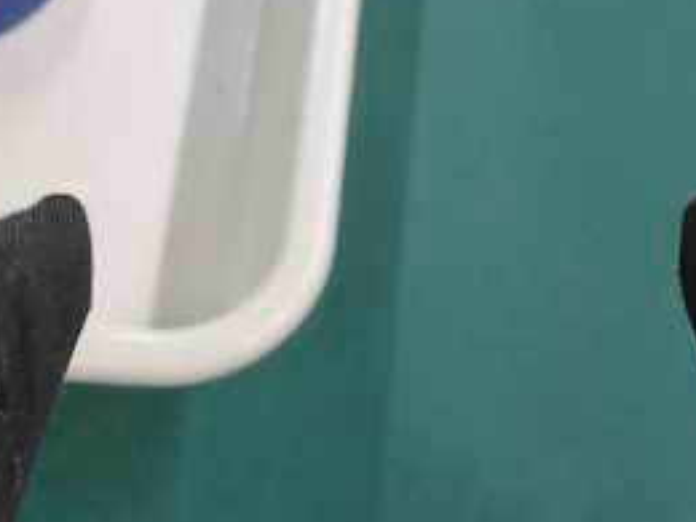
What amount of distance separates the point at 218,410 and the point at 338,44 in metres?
0.081

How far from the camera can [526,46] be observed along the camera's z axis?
0.403m

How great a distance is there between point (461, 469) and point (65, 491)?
0.082 m

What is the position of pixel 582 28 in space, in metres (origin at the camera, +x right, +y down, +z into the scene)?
(0.056, -0.056, 0.406)

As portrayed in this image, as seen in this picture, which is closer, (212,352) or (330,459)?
(212,352)

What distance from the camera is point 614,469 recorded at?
0.352 m

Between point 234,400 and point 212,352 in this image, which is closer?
point 212,352

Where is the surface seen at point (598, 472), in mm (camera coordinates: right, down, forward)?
(51, 43, 352)

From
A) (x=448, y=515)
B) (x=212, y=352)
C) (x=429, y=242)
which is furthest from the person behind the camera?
(x=429, y=242)

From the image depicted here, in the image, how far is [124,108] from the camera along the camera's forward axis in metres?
0.398

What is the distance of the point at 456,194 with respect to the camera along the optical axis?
1.262 feet

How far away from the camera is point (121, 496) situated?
35.3 cm

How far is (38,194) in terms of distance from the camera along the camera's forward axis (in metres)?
0.387

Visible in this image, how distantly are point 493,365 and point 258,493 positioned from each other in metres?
0.057

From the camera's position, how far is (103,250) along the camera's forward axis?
380 mm

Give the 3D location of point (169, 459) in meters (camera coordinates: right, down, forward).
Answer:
(-0.037, 0.041, 0.356)

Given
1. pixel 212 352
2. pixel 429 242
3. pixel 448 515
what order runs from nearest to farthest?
1. pixel 212 352
2. pixel 448 515
3. pixel 429 242

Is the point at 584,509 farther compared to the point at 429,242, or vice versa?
the point at 429,242

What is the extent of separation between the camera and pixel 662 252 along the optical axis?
37.6 cm

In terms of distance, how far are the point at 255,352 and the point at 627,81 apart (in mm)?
126

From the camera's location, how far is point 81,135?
39.5 centimetres

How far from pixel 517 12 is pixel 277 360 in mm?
107

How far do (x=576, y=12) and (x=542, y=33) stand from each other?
0.035 feet
